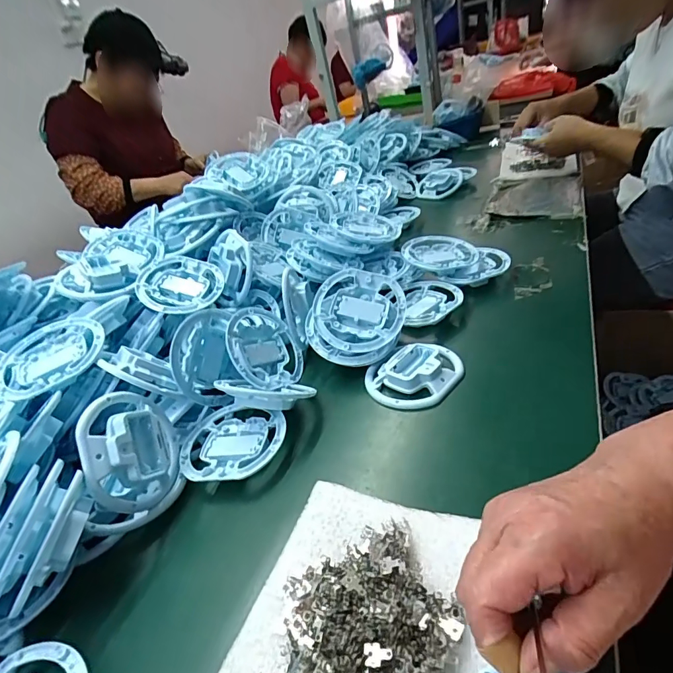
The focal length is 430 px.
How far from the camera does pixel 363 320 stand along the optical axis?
512mm

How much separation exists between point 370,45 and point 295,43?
87.1 centimetres

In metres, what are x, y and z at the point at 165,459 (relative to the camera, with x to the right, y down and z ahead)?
(-0.157, 0.113, 0.399)

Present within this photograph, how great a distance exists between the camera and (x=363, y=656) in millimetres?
248

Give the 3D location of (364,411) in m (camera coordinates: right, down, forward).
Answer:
(0.030, 0.079, 0.456)

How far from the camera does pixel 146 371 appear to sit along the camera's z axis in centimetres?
44.4

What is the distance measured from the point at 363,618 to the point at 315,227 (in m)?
0.546

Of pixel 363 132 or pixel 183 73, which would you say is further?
pixel 183 73

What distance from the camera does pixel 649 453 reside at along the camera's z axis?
0.801ft

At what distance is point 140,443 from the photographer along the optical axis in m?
0.386

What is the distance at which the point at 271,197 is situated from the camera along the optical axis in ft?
2.448

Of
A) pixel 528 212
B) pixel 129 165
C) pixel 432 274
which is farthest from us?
pixel 129 165

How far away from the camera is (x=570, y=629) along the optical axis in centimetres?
19.7

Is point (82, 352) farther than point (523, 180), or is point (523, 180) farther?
point (523, 180)

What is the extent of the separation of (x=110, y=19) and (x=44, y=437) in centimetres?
148.7

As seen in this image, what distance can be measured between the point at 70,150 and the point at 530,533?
5.383 feet

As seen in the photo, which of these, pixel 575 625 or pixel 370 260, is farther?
pixel 370 260

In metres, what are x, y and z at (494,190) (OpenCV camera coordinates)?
(0.328, -0.302, 0.897)

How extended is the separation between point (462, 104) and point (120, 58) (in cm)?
108.8

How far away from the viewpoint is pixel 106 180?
1371mm

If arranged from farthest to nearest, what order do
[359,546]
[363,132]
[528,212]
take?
1. [363,132]
2. [528,212]
3. [359,546]

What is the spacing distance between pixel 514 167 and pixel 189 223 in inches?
27.28

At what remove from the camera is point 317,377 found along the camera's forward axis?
529mm
